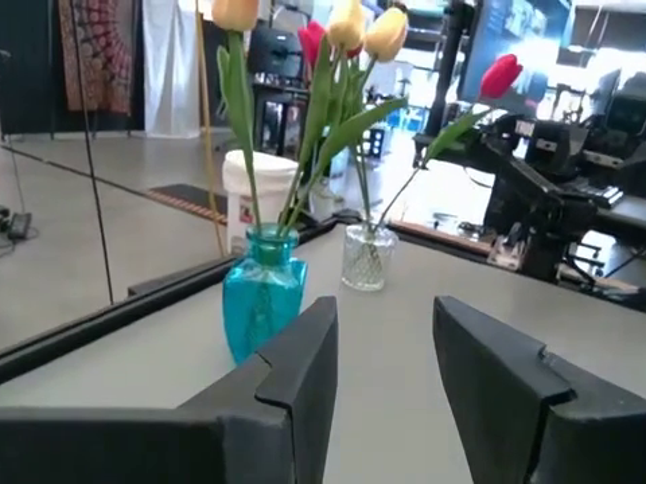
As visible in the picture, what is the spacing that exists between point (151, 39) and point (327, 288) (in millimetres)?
5967

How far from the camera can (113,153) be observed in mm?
4731

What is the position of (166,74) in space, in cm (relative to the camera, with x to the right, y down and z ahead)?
(-203.4, -218.0, 577.8)

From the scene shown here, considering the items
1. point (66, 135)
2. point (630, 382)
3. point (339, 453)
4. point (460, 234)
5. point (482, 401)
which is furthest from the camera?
point (66, 135)

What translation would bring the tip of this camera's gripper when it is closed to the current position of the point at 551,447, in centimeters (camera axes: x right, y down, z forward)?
(1.4, 0.7, -5.4)

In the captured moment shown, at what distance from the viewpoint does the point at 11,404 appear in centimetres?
32.4

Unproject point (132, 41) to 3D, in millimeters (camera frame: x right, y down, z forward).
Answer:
(-2267, -2401, 5308)

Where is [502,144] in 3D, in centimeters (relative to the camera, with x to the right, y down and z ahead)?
(32.7, -17.7, 77.8)

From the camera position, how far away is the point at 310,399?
0.071 meters

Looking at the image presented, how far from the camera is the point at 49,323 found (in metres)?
1.865

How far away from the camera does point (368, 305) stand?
21.46 inches

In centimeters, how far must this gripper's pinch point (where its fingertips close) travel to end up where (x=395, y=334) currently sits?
39.3

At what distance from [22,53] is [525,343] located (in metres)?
5.667

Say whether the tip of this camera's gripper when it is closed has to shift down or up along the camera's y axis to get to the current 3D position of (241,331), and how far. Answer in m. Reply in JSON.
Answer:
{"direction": "down", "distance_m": 0.057}

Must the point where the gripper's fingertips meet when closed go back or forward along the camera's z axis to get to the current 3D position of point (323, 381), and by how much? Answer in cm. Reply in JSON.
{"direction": "back", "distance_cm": 2.6}

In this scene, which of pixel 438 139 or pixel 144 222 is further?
pixel 144 222

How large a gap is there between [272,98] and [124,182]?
63.62 inches

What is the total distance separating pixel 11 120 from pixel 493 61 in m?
4.998

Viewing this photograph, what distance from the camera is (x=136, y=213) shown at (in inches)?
127.24

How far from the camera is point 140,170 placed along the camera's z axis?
4.247 metres

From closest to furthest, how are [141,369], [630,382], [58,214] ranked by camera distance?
[141,369] → [630,382] → [58,214]

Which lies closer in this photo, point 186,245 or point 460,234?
point 460,234

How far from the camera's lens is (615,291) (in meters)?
0.650

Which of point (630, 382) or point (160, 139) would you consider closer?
point (630, 382)

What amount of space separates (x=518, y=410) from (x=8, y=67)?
221.83 inches

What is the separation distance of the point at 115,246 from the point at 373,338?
2.519 meters

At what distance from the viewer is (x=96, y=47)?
5.034 metres
